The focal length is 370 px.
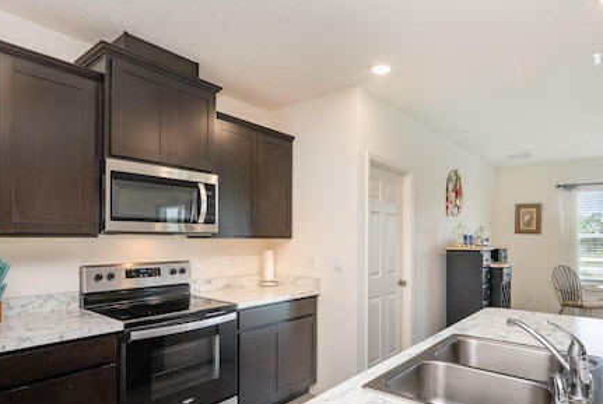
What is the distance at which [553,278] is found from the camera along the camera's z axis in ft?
18.7

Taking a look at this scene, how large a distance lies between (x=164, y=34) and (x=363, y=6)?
1215mm

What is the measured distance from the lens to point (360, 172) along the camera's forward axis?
3.05m

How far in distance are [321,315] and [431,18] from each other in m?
2.28

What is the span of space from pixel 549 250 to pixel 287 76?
5.45 metres

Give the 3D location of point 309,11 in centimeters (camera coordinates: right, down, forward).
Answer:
(5, -104, 213)

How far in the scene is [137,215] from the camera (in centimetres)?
222

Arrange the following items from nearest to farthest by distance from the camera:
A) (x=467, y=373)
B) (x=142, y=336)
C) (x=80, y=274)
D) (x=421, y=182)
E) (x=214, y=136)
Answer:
(x=467, y=373) < (x=142, y=336) < (x=80, y=274) < (x=214, y=136) < (x=421, y=182)

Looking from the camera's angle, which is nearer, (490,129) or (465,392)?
(465,392)

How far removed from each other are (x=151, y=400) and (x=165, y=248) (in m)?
1.14

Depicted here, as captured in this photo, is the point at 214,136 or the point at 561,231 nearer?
the point at 214,136

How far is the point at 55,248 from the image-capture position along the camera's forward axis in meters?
2.22

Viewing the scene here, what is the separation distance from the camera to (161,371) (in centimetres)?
199

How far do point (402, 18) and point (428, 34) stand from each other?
26cm

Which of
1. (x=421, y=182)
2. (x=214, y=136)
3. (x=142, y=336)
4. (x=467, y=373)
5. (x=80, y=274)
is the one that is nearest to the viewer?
(x=467, y=373)

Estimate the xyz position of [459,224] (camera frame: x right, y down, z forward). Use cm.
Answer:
(219, 33, 509)

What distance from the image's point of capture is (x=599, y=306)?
16.2ft

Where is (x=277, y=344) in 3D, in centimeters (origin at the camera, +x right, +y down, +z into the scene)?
(-18, 109, 272)

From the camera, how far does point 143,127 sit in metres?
2.27

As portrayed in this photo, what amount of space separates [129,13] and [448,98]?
102 inches

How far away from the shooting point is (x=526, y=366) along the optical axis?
4.93 feet

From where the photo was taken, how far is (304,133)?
3.41 meters

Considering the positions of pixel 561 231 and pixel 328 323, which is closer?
pixel 328 323
